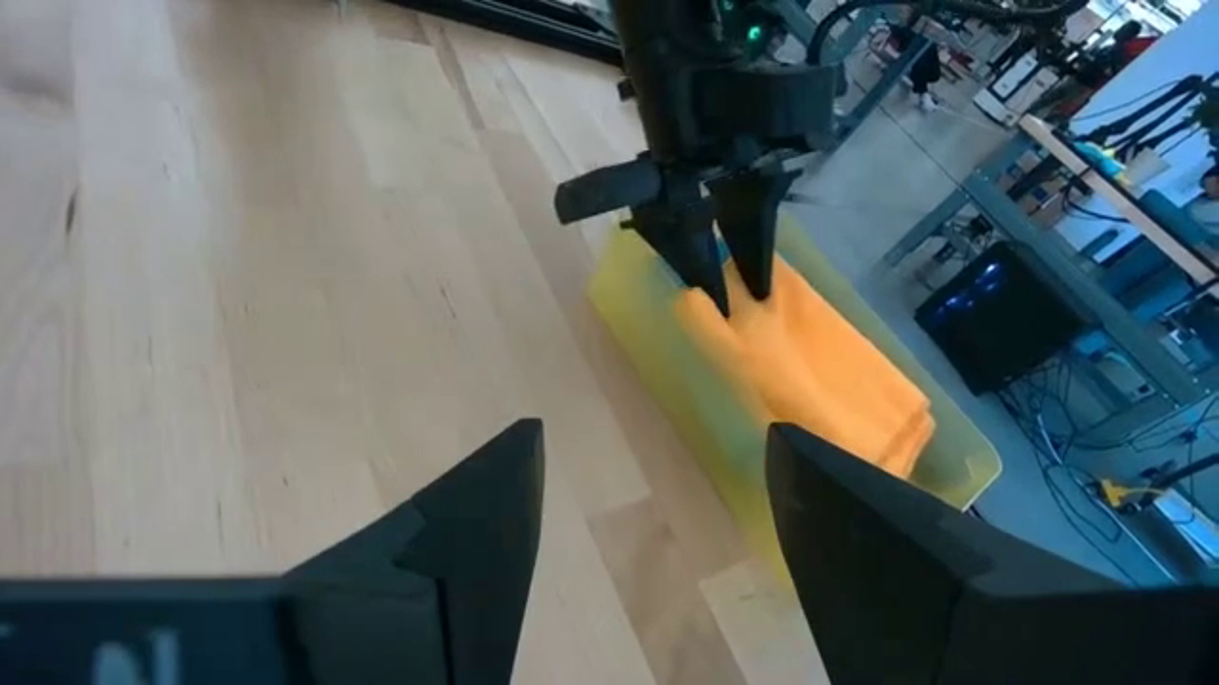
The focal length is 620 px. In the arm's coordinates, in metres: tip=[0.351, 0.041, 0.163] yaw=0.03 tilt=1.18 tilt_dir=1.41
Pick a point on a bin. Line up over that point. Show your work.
Bin: pixel (658, 362)
Where the gripper would land: below the image
Offset right in the image: about 0.096 m
Offset up in the image: about 0.196 m
Image right, in the arm's axes = (cos(yaw), sin(yaw)) = (cos(0.03), sin(0.03)) = (1.000, 0.030)
Image up, in the arm's axes = (-sin(yaw), cos(yaw)) = (-0.030, 1.000)
Move = offset right * image right + offset up * image up = 0.096 * (1.000, 0.030) + 0.196 * (-0.030, 1.000) = (0.090, 0.199) m
New position = tip + move = (0.351, 0.041) + (0.090, 0.199) = (0.441, 0.240) m
Distance to move = sqrt(0.090^2 + 0.199^2) = 0.218 m
Lined up before moving (within 0.02 m)? 0.218 >= 0.02, so no
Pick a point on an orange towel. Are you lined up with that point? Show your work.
Orange towel: pixel (810, 371)
Where the gripper would land: below the image
Offset right in the image: about 0.167 m
Offset up in the image: about 0.174 m
Image right, in the arm's axes = (cos(yaw), sin(yaw)) = (cos(0.03), sin(0.03)) = (1.000, 0.030)
Image up, in the arm's axes = (-sin(yaw), cos(yaw)) = (-0.030, 1.000)
Move = offset right * image right + offset up * image up = 0.167 * (1.000, 0.030) + 0.174 * (-0.030, 1.000) = (0.162, 0.179) m
New position = tip + move = (0.351, 0.041) + (0.162, 0.179) = (0.513, 0.220) m
Distance to move = sqrt(0.162^2 + 0.179^2) = 0.241 m
Lined up (within 0.02 m)? 0.241 >= 0.02, so no
